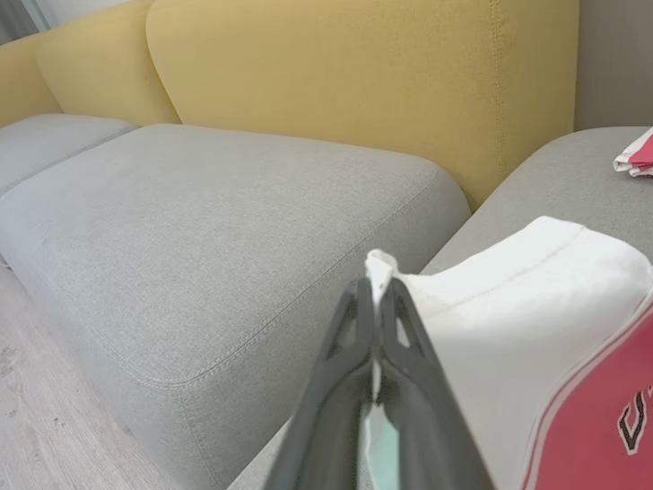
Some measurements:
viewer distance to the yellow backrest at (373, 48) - 0.73 m
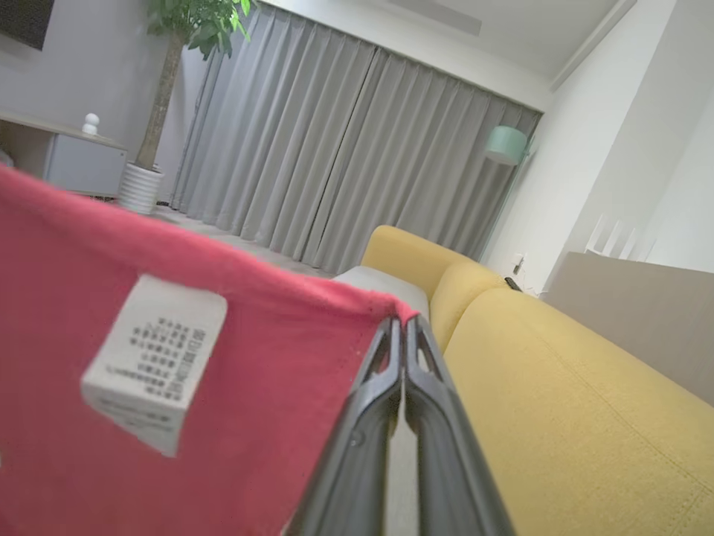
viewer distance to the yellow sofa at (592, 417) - 0.37 m
